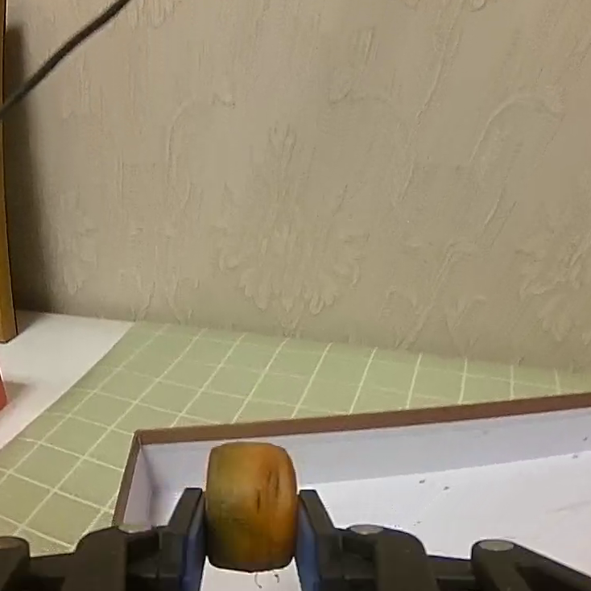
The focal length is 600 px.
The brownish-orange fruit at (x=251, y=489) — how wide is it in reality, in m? 0.021 m.
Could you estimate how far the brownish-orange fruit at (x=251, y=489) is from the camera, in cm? 13.8 cm.
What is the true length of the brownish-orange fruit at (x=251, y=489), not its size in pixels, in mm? 32 mm.
